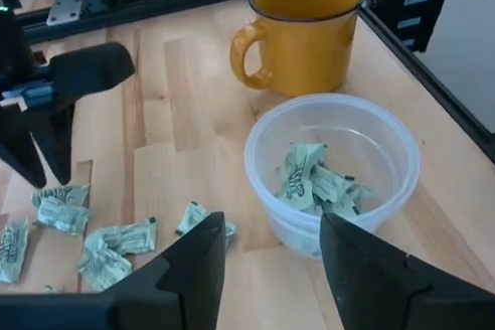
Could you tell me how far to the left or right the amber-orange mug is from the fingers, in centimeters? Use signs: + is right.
4.2
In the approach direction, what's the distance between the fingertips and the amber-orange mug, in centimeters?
21.8
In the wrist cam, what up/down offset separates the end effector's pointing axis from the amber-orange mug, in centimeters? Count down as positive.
-7.6
